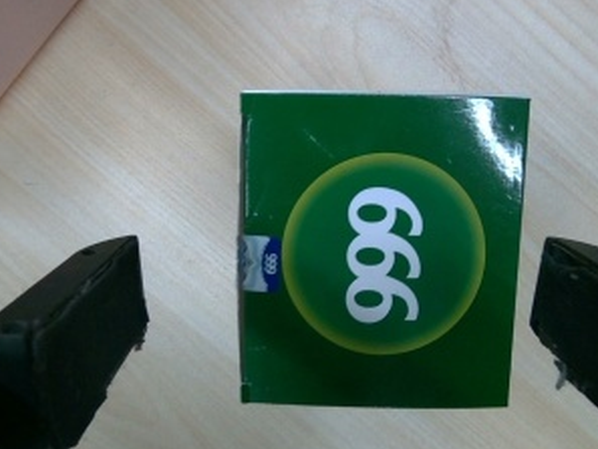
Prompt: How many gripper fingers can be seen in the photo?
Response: There are two gripper fingers in view.

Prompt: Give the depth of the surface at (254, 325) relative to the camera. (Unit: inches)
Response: 4.7

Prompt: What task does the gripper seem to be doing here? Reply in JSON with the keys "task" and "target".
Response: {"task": "lining up to grasp a box", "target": "green box with a round emblem"}

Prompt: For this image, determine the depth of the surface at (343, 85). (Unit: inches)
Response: 7.3

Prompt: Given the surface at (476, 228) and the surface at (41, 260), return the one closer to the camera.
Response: surface at (476, 228)

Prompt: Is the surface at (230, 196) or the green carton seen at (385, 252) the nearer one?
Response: green carton seen at (385, 252)

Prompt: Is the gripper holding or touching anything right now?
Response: No, the gripper's fingers are open and not touching anything.

